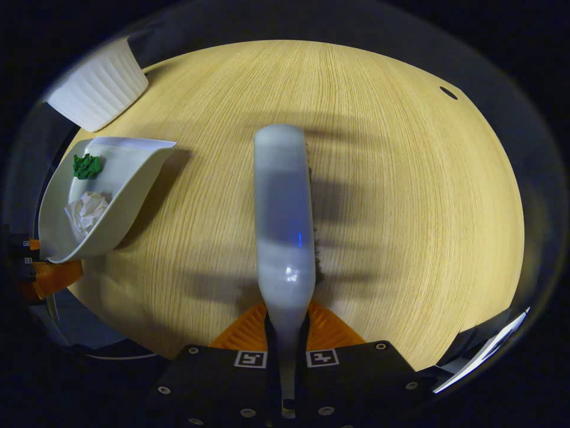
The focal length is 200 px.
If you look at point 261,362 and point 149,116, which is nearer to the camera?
point 261,362

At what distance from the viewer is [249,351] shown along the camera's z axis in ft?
0.21

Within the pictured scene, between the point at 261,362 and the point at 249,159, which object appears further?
the point at 249,159

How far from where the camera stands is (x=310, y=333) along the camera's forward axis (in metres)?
0.09

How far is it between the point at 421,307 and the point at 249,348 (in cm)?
17.3

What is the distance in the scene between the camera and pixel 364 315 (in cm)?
13.6

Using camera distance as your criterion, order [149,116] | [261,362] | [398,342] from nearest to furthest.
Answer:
[261,362] < [398,342] < [149,116]

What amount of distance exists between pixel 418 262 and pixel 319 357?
0.14 metres

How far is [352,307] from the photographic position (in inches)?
5.42

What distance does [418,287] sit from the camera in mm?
138

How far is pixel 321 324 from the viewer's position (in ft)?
0.31

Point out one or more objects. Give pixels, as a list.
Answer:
- small grey broom (284, 220)
- bin (98, 87)
- dustpan (101, 195)

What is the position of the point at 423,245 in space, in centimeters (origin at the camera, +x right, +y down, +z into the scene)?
(13.3, 3.3, 14.4)

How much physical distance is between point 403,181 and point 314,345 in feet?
0.55

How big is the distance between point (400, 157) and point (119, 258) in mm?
328

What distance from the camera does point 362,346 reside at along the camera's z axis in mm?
63

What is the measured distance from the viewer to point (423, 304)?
5.30 inches

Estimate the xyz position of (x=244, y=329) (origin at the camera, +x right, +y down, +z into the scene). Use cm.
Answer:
(-2.3, 7.6, 9.0)
